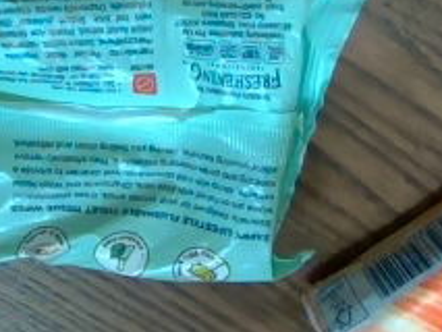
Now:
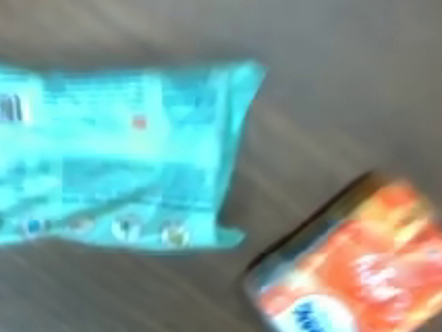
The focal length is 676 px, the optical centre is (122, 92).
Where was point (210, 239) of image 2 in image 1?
[261, 274]
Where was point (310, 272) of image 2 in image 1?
[418, 315]
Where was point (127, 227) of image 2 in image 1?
[123, 253]
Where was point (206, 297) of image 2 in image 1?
[242, 314]
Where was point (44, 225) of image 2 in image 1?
out of view
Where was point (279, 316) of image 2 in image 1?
out of view
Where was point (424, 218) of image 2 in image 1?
out of view
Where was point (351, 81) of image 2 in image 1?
out of view
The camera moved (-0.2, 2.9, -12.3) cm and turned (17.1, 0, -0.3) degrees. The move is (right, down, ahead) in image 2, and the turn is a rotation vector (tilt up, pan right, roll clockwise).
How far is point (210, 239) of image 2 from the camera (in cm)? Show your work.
Same point in image 1: (261, 274)
Lens distortion: small
With the camera's turn undone = (261, 274) rotated by (-17.1, 0, 0.3) degrees = (279, 518)
Shift in y = 518 - 239 = 279 px
Pixels from centre = 518 - 92 = 426 px
Depth = (focal length * move down - pixels from centre * move ahead) / shift = (676 * 2.9 - 426 * (-12.3)) / 279 = (1960.4 - (-5239.8)) / 279 = 7200.2 / 279 = 25.8 cm
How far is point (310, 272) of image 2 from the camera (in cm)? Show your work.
Same point in image 1: (418, 315)
Lens distortion: small
With the camera's turn undone = (418, 315) rotated by (-17.1, 0, 0.3) degrees = (465, 574)
Shift in y = 574 - 272 = 302 px
Pixels from centre = 574 - 92 = 482 px
Depth = (focal length * move down - pixels from centre * move ahead) / shift = (676 * 2.9 - 482 * (-12.3)) / 302 = (1960.4 - (-5928.6)) / 302 = 7889 / 302 = 26.1 cm
